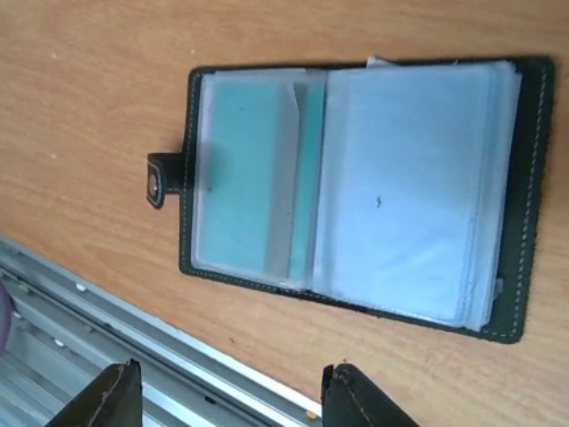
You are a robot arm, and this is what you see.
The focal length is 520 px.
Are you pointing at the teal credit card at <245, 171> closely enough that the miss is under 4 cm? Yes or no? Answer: Yes
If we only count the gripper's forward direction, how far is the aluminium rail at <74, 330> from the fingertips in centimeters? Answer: The approach-axis offset between the TCP and the aluminium rail at <74, 330> is 19 cm.
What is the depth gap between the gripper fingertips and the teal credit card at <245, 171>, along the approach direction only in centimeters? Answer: The axial distance from the jaws to the teal credit card at <245, 171> is 15 cm.
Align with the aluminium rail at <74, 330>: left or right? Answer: Relative to the end effector, the aluminium rail at <74, 330> falls on the left.
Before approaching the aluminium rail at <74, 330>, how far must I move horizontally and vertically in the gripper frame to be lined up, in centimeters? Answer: To center the aluminium rail at <74, 330> on the tool axis, the gripper moves 10 cm left and 14 cm down.
